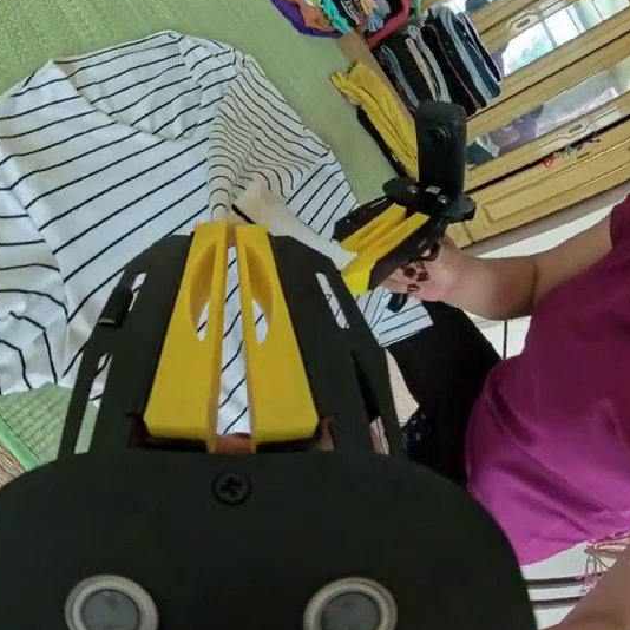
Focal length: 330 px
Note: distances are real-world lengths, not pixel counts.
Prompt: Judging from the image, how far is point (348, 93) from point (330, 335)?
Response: about 98.9 cm

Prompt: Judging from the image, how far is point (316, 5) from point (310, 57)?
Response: about 16.5 cm

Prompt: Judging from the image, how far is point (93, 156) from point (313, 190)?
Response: about 41.1 cm

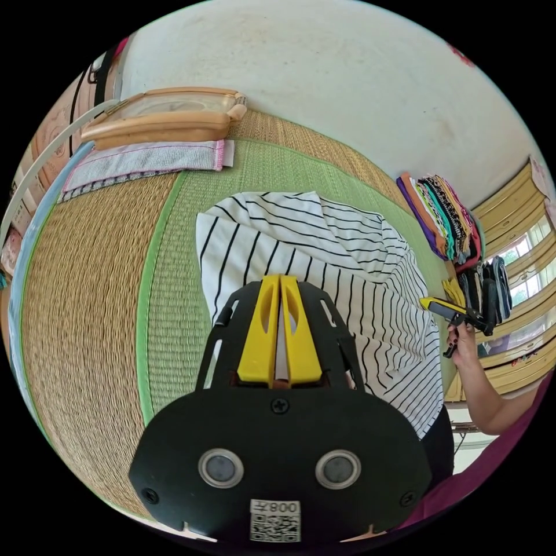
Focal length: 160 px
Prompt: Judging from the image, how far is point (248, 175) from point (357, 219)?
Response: about 27.3 cm

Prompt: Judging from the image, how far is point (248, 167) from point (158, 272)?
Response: about 26.8 cm

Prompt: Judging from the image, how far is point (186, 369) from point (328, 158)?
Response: about 65.5 cm

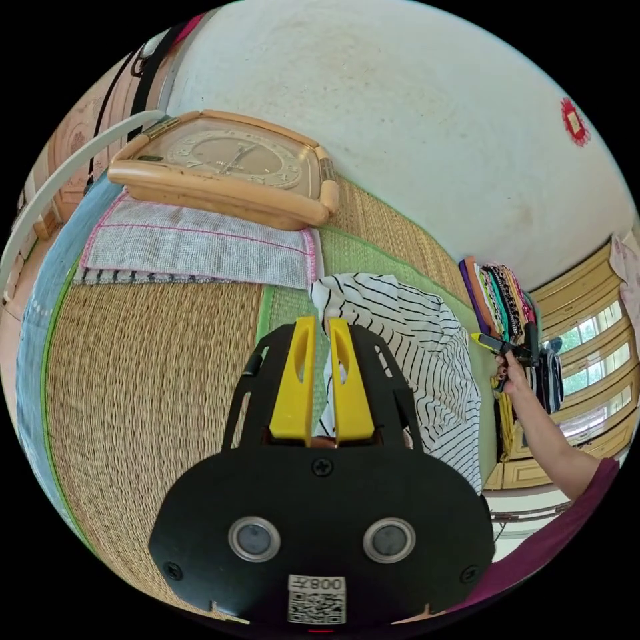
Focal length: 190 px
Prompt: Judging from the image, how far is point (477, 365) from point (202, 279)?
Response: about 92.5 cm

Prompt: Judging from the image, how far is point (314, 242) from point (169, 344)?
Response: about 28.4 cm

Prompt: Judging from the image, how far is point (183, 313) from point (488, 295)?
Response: about 122.5 cm

